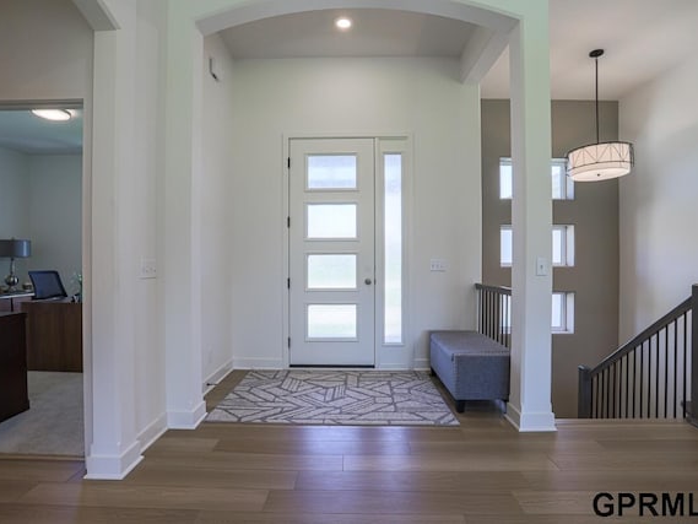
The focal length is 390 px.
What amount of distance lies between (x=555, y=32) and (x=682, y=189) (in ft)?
7.60

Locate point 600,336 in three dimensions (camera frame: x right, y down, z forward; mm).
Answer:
(3335, 994, 5241)

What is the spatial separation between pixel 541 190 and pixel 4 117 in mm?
5882

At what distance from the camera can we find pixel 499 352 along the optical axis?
2.96 metres

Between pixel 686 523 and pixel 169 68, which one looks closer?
pixel 686 523

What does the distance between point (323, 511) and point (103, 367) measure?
1336 mm

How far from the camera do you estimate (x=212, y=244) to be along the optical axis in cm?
356

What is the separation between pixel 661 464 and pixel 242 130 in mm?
4247

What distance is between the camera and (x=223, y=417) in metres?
2.79

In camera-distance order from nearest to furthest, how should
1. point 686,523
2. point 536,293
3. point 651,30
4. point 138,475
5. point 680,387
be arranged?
point 686,523
point 138,475
point 536,293
point 651,30
point 680,387

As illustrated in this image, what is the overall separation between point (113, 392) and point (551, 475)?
2357mm

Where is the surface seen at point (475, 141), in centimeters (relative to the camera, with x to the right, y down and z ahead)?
(130, -124, 406)

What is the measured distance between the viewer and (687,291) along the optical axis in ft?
14.0

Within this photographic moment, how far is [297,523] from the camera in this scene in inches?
66.7

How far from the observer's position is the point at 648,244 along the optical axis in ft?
15.7

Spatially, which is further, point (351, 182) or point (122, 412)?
point (351, 182)

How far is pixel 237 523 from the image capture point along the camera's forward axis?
1.69m

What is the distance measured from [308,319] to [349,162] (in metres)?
1.72

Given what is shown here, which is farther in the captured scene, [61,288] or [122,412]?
[61,288]

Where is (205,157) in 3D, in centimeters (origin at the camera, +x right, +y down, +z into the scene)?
(-125, -91, 338)

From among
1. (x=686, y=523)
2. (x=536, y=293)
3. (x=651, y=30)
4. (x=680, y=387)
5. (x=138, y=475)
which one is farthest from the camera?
(x=680, y=387)

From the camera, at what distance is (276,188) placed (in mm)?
4088

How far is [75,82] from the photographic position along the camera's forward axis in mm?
2125
